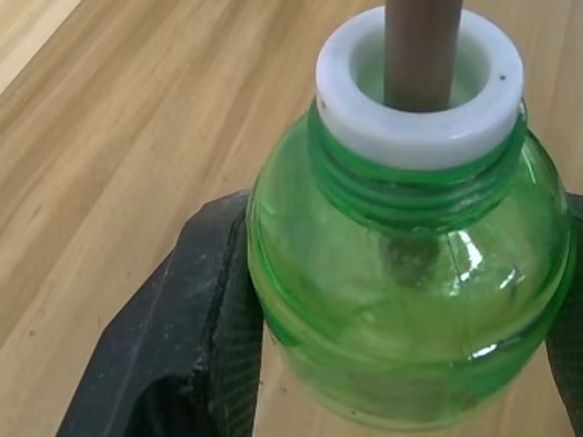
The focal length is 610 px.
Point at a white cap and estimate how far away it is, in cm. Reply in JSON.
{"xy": [402, 140], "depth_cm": 5.7}
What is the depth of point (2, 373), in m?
0.172
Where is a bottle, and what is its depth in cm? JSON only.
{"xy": [413, 245], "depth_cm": 6.6}
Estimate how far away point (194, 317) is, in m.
0.065
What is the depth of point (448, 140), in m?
0.057
